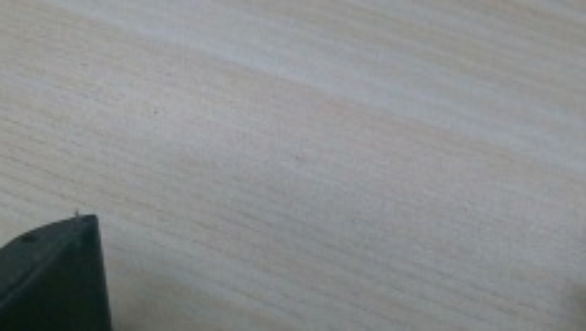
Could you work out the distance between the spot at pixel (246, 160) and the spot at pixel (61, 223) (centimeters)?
Just about 4.5 centimeters.
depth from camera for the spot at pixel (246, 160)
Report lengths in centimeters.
The spot at pixel (246, 160) sits about 11.4 centimeters away.
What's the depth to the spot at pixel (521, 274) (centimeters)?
That's 9.9 centimeters.
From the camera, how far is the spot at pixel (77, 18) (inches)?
It's 5.4 inches away.
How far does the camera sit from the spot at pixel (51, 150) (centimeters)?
Roughly 11.7 centimeters.
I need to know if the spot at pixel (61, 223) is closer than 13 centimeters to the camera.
yes
